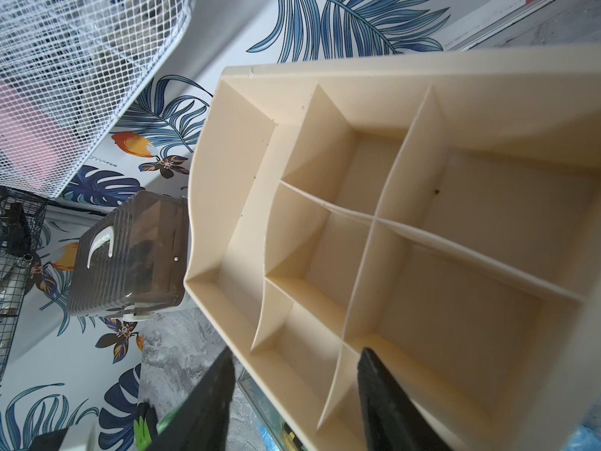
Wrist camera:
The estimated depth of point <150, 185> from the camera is 67.0 cm.
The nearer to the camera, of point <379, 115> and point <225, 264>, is point <379, 115>.
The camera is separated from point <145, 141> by 52.0 cm.
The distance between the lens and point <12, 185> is 36.2 cm.
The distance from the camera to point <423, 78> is 8.8 cm.
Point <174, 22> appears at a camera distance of 19.3 cm.
